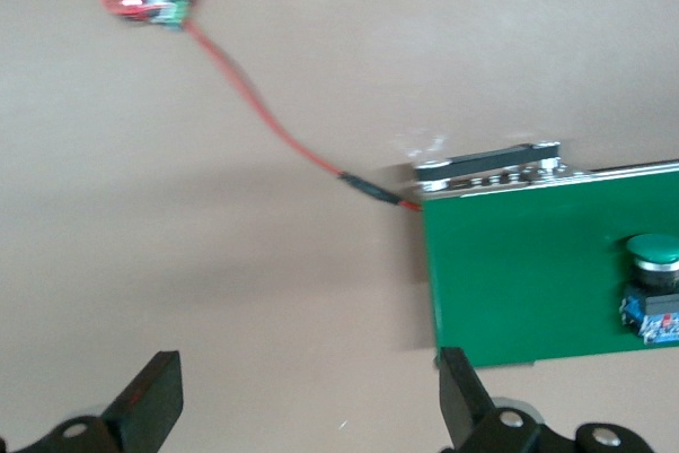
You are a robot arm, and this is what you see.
Would you need to slide right to line up with the green-capped button near <651, 247>? Write 1 for yes and 0 for no.

1

How far does the TCP still need to travel forward to reach the level of the green-capped button near <651, 247> (m)? Reply in plain English.

In the pointing direction, the distance still to close between the jaws and the green-capped button near <651, 247> is 0.167 m.

